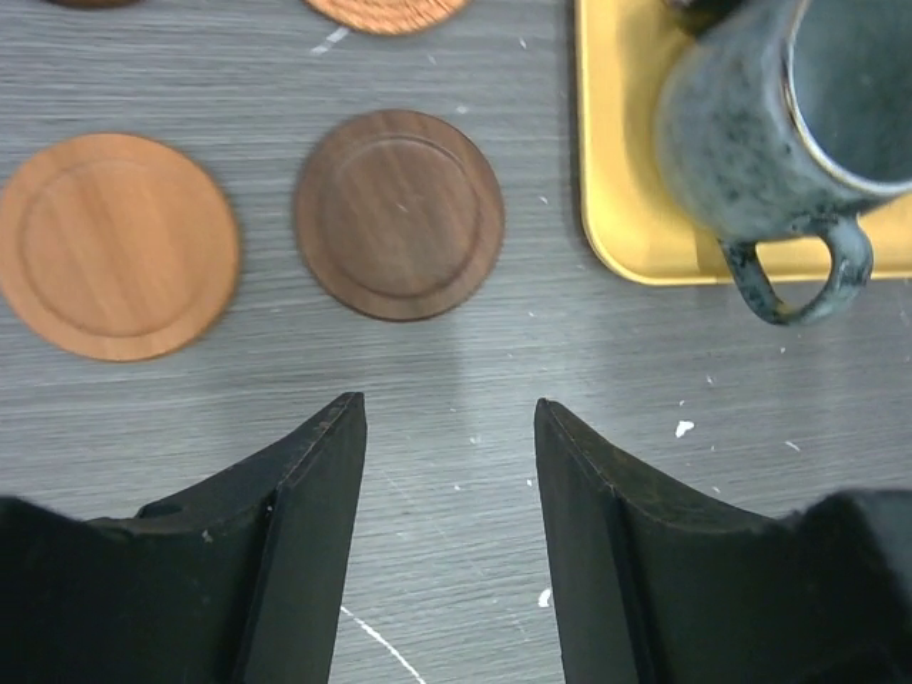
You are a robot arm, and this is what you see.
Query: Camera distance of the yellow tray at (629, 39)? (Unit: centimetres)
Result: 25.8 cm
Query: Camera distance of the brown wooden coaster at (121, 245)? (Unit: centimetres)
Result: 21.8 cm
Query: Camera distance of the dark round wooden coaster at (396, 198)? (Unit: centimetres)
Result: 23.8 cm
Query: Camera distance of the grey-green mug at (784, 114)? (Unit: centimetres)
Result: 18.0 cm
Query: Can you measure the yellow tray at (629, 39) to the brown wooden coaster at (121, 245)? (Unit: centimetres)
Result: 23.9 cm
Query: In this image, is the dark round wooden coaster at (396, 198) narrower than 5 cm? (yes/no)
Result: No
